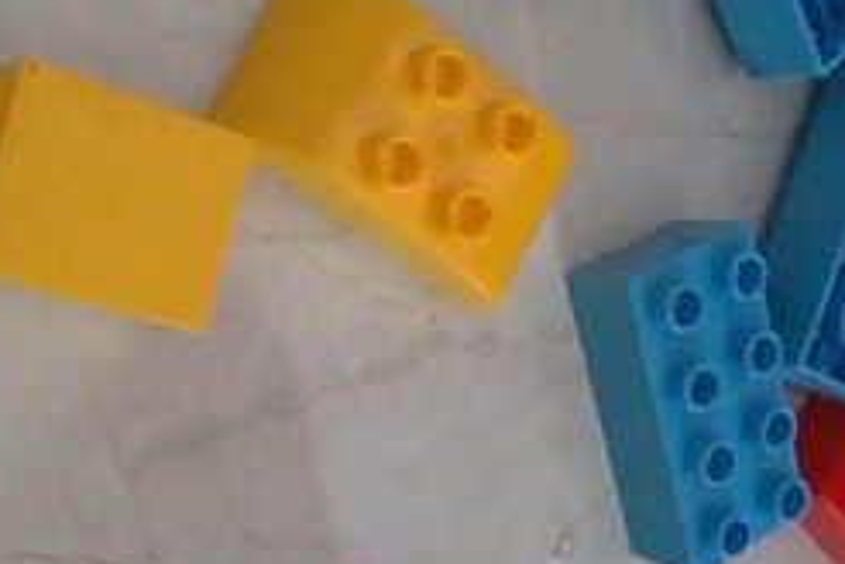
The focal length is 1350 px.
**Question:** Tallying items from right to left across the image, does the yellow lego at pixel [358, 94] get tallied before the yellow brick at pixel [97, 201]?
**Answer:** Yes.

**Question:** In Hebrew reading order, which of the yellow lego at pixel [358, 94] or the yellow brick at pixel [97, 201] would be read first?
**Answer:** The yellow lego.

